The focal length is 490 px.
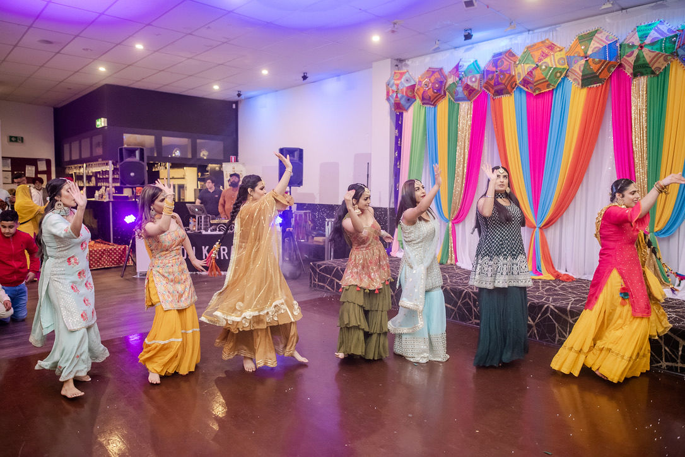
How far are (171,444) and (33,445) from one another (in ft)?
2.41

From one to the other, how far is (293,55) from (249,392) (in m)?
5.57

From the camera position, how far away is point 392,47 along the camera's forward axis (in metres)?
6.96

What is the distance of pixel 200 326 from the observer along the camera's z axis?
503 centimetres

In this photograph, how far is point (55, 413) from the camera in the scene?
9.92ft

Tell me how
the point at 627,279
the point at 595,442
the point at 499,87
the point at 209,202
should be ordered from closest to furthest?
the point at 595,442 < the point at 627,279 < the point at 499,87 < the point at 209,202

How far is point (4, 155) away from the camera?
11.4 metres

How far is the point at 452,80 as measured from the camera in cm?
653

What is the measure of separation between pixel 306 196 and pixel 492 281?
6.01 meters

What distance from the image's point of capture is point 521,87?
19.5 feet

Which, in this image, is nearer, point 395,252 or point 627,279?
point 627,279

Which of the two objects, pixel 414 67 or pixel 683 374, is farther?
pixel 414 67

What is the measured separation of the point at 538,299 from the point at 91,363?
3.85 meters

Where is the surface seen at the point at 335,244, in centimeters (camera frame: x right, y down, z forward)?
(-12, 26, 802)

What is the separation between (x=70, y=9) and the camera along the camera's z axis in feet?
18.6

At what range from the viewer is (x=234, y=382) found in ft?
11.6

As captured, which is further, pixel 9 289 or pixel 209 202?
pixel 209 202

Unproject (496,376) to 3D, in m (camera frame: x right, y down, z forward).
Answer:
(1.16, 1.11, 3.71)

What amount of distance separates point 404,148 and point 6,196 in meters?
6.07

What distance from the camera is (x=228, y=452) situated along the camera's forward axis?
2588 mm

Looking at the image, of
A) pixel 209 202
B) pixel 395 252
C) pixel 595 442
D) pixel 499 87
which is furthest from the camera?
pixel 209 202

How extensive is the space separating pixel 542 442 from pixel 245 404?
1.79m

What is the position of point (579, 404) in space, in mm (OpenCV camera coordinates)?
(1543, 1149, 3215)
